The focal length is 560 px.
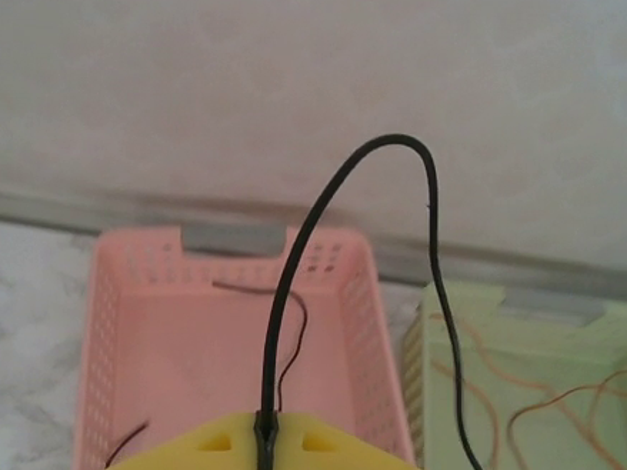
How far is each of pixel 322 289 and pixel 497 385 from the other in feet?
0.55

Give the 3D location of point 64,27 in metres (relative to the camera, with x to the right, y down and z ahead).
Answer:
(-0.154, -0.128, 0.339)

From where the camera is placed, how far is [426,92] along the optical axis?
14.23 inches

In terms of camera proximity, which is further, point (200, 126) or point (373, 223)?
point (373, 223)

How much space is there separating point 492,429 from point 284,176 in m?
0.27

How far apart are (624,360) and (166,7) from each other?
0.45 meters

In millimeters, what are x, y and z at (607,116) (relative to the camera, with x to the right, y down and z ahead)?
(182, -73, 368)

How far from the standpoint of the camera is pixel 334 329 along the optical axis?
0.48 metres

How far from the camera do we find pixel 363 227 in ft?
1.66

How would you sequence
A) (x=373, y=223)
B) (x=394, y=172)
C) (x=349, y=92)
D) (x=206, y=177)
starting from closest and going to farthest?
(x=349, y=92) < (x=394, y=172) < (x=206, y=177) < (x=373, y=223)

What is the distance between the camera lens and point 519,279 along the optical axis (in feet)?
1.78

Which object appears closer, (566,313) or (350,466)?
(350,466)

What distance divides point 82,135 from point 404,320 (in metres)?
0.31

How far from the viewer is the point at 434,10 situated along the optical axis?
0.31 m

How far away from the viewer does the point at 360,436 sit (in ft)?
1.40

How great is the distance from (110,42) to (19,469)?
0.31m

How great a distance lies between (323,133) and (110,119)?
0.518 ft

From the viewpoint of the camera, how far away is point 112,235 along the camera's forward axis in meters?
0.40

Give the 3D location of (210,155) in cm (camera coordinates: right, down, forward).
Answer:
(-8.1, -6.2, 43.4)

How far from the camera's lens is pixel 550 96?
35.7 cm

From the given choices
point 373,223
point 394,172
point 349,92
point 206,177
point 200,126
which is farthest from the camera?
point 373,223

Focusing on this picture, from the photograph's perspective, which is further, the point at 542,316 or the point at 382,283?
the point at 382,283

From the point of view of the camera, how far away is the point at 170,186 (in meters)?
0.48
